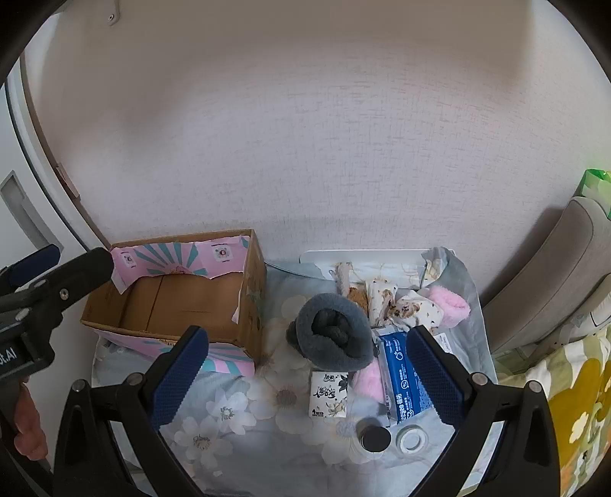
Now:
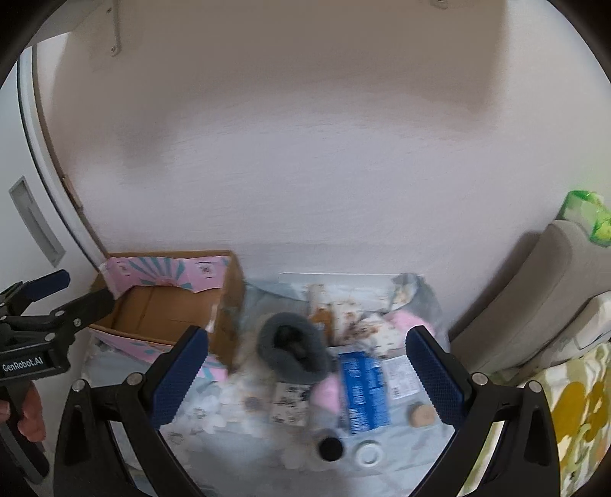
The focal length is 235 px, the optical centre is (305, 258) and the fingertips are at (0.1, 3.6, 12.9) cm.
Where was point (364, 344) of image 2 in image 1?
[406, 323]
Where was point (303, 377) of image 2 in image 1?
[345, 364]
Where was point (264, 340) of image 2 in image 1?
[303, 327]
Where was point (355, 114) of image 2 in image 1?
[393, 77]
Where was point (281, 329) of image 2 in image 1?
[320, 313]
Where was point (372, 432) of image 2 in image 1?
[415, 417]
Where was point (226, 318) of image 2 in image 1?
[252, 305]
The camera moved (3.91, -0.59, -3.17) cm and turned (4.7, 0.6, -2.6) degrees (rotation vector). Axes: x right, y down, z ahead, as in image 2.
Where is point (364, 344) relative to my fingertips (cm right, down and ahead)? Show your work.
In image 1: (406, 323)
Lens distortion: too large to triangulate
Estimated depth: about 28.4 cm
Right of the camera: about 7.6 cm
Down from the camera: about 11.2 cm
Offset = (right, down, depth) - fingertips = (7.6, 11.2, 28.4) - (0.1, 3.6, 12.9) = (7.5, 7.6, 15.5) cm
Between the fingers? no
